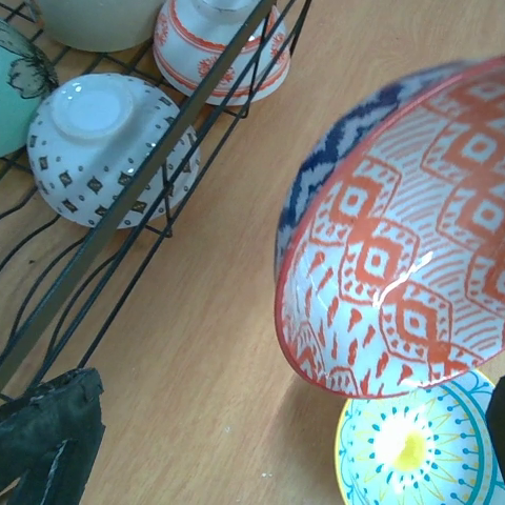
Question: Approach-axis distance from fingertips to the pale green bowl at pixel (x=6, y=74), please.
Answer: 22 cm

Question: What's the horizontal offset of the pale green bowl from the tool tip in this view?
Answer: Left: 19 cm

Question: in gripper frame, up/down to the pale green bowl?
Answer: Up: 6 cm

